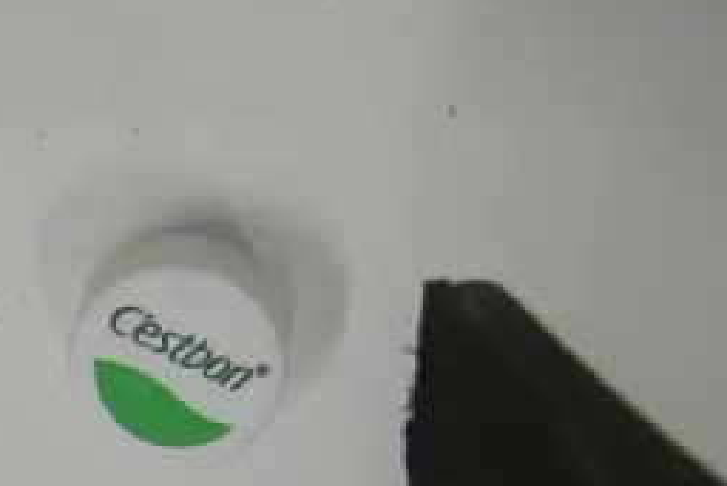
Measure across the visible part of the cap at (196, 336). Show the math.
Actual size ≈ 2.4 cm
Opposite edges: (75, 336), (288, 336)
Size in the image = 288 − 75 = 213 px
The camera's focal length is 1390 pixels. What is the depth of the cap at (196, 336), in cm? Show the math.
Depth = focal length × actual size / size in the image = 1390 × 2.4 / 213 = 15.7 cm
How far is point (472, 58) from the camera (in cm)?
18.7
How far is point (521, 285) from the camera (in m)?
0.19
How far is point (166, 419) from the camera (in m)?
0.16
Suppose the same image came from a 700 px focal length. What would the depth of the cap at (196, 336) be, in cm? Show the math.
Depth = focal length × actual size / size in the image = 700 × 2.4 / 213 = 7.9 cm
